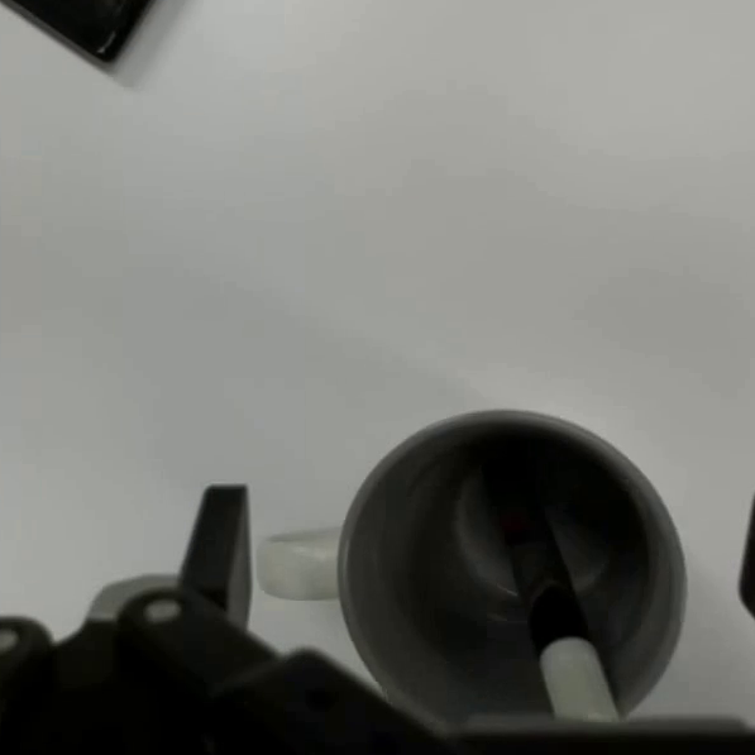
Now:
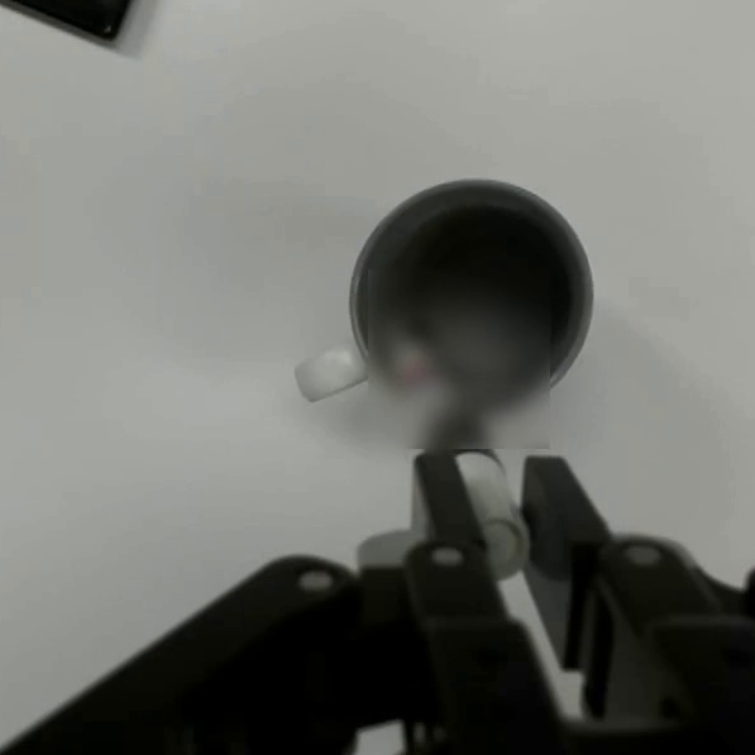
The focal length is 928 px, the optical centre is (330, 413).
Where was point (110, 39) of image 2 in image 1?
[109, 63]
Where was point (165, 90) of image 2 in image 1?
[158, 132]
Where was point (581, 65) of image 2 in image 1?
[665, 204]
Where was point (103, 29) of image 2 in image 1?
[98, 48]
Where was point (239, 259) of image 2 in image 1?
[205, 352]
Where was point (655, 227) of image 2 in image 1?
[720, 426]
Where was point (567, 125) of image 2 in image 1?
[632, 276]
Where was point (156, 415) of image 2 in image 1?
[72, 513]
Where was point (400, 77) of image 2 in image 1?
[438, 174]
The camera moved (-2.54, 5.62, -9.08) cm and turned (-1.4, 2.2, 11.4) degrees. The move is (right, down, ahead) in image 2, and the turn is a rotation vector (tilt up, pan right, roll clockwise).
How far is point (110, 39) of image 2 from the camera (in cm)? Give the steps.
Match in image 1: (109, 63)
Lens distortion: small
Corrected for the turn = (109, 63) rotated by (1.4, -2.2, -11.4) degrees = (0, 88)
Parallax in x = 0 − 110 = -110 px
Pixels from centre = 0 − 330 = -330 px
Depth = (focal length × move right − pixels from centre × move ahead) ÷ parallax = (928 × (-2.54) − (-330) × (-9.08)) ÷ (-110) = (-2357.12 − 2996.4) ÷ (-110) = -5353.52 ÷ (-110) = 48.7 cm
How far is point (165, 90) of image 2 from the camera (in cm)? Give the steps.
Match in image 1: (158, 132)
Lens distortion: small
Corrected for the turn = (158, 132) rotated by (1.4, -2.2, -11.4) degrees = (64, 148)
Parallax in x = 64 − 165 = -101 px
Pixels from centre = 64 − 330 = -266 px
Depth = (focal length × move right − pixels from centre × move ahead) ÷ parallax = (928 × (-2.54) − (-266) × (-9.08)) ÷ (-101) = (-2357.12 − 2415.28) ÷ (-101) = -4772.4 ÷ (-101) = 47.3 cm
